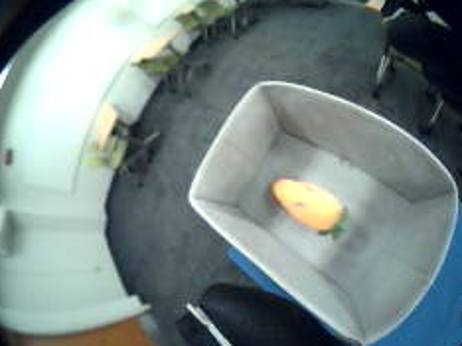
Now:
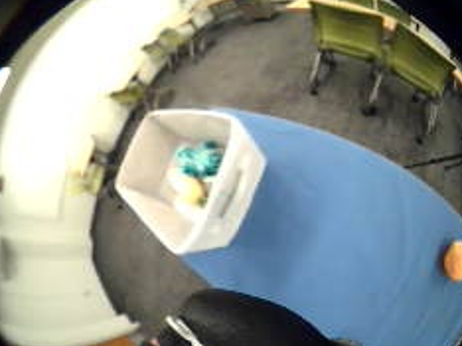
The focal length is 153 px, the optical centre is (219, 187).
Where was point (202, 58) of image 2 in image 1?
[244, 35]
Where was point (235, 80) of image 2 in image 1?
[288, 64]
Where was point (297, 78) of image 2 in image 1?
[357, 74]
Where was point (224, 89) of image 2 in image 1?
[275, 73]
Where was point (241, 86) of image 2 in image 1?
[296, 72]
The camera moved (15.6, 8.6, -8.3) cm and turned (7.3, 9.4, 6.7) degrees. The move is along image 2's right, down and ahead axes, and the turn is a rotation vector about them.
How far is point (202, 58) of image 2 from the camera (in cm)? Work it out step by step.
Same point in image 1: (244, 35)
Lens distortion: too large to triangulate
Depth by eye ≈ 192.7 cm
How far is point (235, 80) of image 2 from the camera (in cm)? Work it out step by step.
Same point in image 1: (288, 64)
Lens distortion: too large to triangulate
Depth by eye ≈ 148.2 cm
